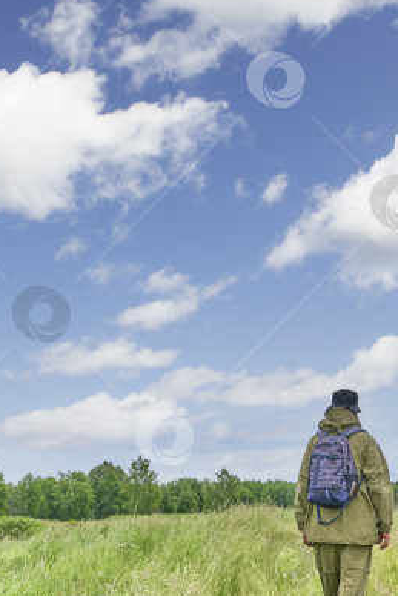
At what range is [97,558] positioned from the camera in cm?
959

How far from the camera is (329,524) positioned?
6461 mm

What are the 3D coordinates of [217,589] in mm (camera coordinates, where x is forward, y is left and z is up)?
(8045, -229, -3634)

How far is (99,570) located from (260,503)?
1215 cm

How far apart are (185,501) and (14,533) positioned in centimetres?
5028

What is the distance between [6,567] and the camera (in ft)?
30.1

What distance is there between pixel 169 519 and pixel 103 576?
486 centimetres

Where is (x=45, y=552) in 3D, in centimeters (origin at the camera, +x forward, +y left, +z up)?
(1000, 230, -386)

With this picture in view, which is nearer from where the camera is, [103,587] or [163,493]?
[103,587]

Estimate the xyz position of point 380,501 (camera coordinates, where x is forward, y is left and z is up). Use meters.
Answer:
(6.35, -1.79, -2.03)

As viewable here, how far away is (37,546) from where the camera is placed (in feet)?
35.0

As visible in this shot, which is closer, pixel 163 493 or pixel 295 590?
pixel 295 590

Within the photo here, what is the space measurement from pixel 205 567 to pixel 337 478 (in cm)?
360

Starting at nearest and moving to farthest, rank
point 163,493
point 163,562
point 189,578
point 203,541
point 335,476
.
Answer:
1. point 335,476
2. point 189,578
3. point 163,562
4. point 203,541
5. point 163,493

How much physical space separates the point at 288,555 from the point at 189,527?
2.03 m

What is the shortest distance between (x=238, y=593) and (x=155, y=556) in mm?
1988

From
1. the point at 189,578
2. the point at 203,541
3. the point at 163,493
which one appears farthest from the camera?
the point at 163,493

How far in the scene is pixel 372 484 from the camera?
254 inches

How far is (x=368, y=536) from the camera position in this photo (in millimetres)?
6289

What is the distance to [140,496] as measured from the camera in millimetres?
49607

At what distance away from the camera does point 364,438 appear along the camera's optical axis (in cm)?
659

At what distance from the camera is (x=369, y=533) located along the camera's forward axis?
6.30 m

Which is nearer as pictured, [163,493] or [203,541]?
[203,541]
